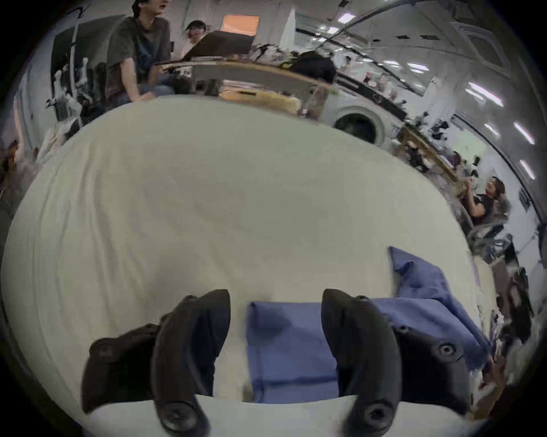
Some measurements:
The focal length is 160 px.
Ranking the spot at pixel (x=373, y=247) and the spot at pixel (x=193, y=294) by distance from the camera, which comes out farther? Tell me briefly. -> Looks like the spot at pixel (x=373, y=247).
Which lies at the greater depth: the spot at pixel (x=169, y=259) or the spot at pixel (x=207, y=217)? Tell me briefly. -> The spot at pixel (x=207, y=217) is the farther one.
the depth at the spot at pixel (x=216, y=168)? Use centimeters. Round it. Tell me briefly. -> About 27 cm.
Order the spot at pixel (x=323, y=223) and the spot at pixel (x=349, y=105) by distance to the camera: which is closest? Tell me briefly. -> Looks like the spot at pixel (x=323, y=223).
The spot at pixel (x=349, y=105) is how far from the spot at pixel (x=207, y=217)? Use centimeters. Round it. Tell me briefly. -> 106 cm or so.
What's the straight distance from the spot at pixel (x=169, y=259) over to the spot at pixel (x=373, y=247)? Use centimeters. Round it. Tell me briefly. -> About 31 cm.
